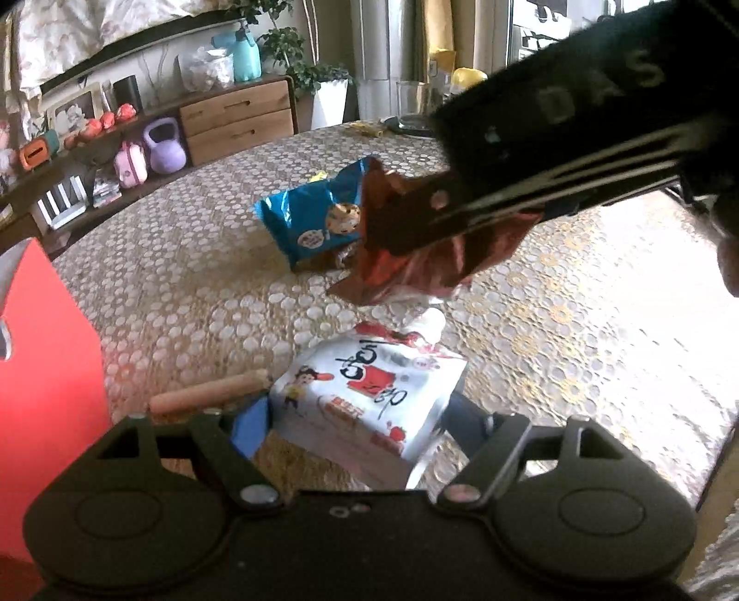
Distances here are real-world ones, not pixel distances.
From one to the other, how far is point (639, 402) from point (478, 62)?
1.715 metres

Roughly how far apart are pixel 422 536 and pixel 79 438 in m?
0.180

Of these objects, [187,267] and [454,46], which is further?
[454,46]

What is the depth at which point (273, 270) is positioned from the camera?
0.274m

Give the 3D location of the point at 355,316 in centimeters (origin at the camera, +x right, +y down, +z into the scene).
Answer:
(-0.5, 0.1, 23.5)

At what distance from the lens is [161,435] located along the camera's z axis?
0.079m

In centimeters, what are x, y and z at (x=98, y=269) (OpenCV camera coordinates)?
(-29.5, -5.1, 29.9)

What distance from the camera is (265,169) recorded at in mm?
425

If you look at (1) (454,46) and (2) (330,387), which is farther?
(1) (454,46)

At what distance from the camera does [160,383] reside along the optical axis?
201 mm

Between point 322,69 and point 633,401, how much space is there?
67.85 inches

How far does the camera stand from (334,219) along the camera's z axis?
0.231 m

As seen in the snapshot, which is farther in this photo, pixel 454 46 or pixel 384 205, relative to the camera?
pixel 454 46

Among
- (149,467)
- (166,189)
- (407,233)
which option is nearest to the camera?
(149,467)

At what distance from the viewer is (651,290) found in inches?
9.61

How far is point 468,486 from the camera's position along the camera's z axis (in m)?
0.061

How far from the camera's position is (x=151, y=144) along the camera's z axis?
118.4cm

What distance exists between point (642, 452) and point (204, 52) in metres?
1.761

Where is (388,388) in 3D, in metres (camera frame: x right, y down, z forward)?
(0.010, 0.029, 0.135)

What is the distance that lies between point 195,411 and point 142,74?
6.106ft

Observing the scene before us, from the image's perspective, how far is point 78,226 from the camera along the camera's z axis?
129.7 centimetres

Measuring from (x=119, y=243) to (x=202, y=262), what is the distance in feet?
0.503

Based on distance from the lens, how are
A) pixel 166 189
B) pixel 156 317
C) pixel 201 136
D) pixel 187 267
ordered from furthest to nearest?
pixel 201 136 → pixel 166 189 → pixel 187 267 → pixel 156 317
